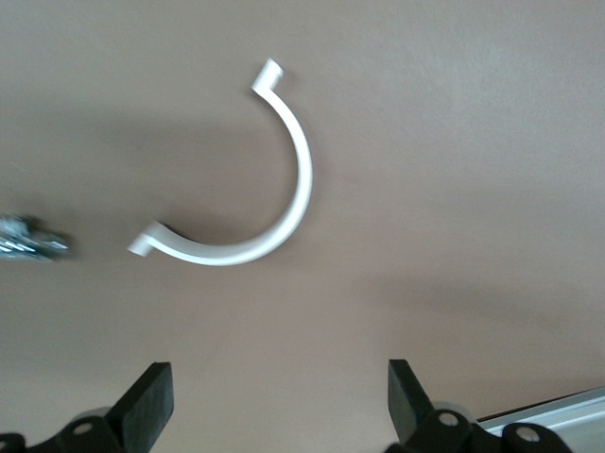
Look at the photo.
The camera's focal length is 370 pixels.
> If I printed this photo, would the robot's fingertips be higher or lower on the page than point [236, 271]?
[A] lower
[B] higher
A
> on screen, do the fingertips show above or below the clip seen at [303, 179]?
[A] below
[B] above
A
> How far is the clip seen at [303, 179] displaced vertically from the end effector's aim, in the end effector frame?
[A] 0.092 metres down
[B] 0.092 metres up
B
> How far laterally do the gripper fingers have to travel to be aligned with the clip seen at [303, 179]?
0.009 metres right.
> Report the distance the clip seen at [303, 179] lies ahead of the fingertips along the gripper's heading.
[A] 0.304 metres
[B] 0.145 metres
B
